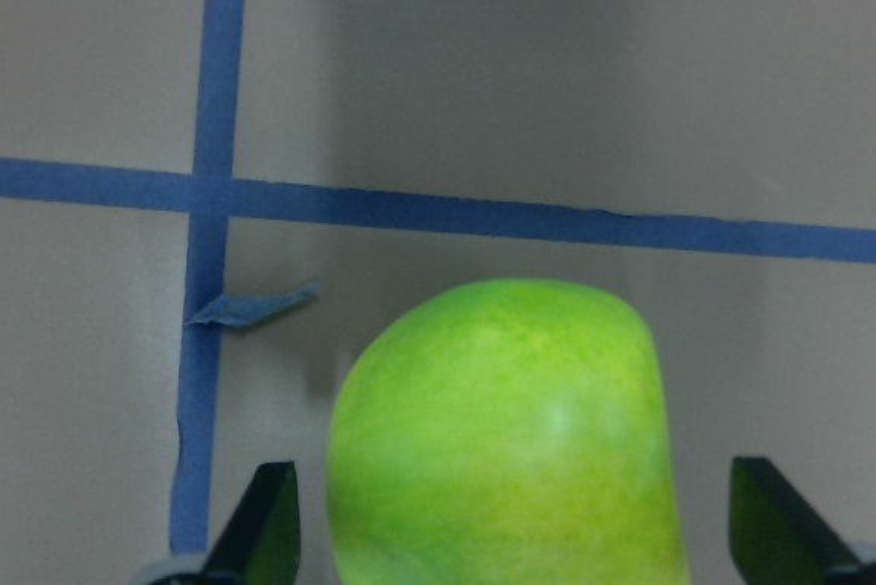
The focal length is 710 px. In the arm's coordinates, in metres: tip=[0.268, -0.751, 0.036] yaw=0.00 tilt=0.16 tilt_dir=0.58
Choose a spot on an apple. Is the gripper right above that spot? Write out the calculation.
Apple: pixel (505, 440)
Spot straight below the gripper: (509, 475)
Offset right in the picture ≈ -0.007 m
Offset up in the picture ≈ 0.021 m
Picture right, in the arm's axes = (cos(yaw), sin(yaw)) = (cos(0.00), sin(0.00)) = (1.000, 0.000)
Picture up, in the arm's axes = (-sin(yaw), cos(yaw)) = (0.000, 1.000)
Move = offset right × picture right + offset up × picture up = -0.007 × (1.000, 0.000) + 0.021 × (0.000, 1.000) = (-0.007, 0.021) m
New position = tip + move = (0.268, -0.751) + (-0.007, 0.021) = (0.261, -0.730) m
Distance to move = √((-0.007)² + 0.021²) = 0.022 m
Lined up (within 0.02 m)? 0.022 ≥ 0.02, so no
